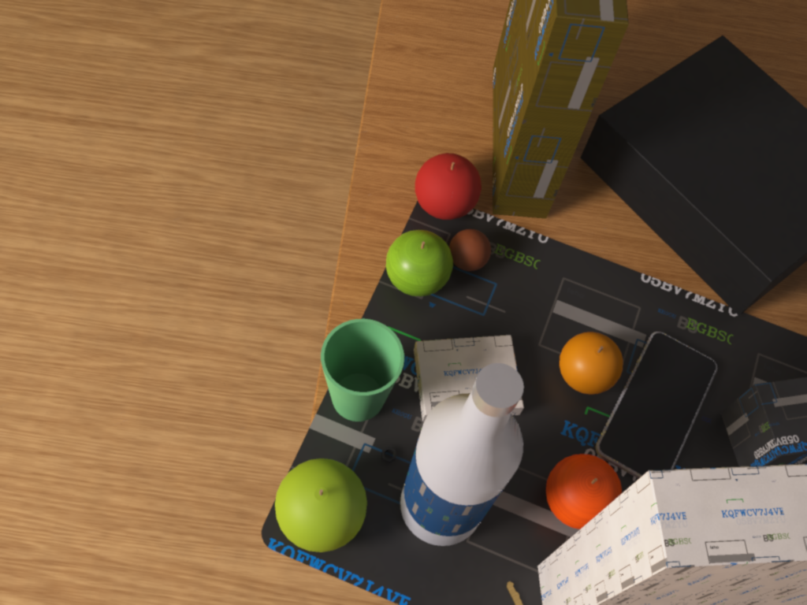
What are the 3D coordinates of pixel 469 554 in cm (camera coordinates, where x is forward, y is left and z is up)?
(81.6, -5.9, -22.6)

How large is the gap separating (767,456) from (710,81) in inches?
16.22

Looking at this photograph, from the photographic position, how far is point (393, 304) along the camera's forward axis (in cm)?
92.1

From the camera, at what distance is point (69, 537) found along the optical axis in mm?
1567

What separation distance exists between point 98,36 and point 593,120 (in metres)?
1.408

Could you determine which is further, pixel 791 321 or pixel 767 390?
pixel 791 321

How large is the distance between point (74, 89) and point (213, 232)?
479 mm

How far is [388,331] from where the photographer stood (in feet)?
2.620

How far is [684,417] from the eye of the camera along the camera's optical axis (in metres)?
0.884

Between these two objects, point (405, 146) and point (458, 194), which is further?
point (405, 146)

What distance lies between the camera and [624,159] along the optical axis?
958 mm

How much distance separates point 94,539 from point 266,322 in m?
0.500

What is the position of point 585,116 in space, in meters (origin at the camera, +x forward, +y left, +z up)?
(0.826, -0.165, 0.168)

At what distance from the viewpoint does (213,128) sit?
1.969 m

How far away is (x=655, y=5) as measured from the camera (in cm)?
113.8

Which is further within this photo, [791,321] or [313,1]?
[313,1]

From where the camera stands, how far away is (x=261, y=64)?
2057 millimetres
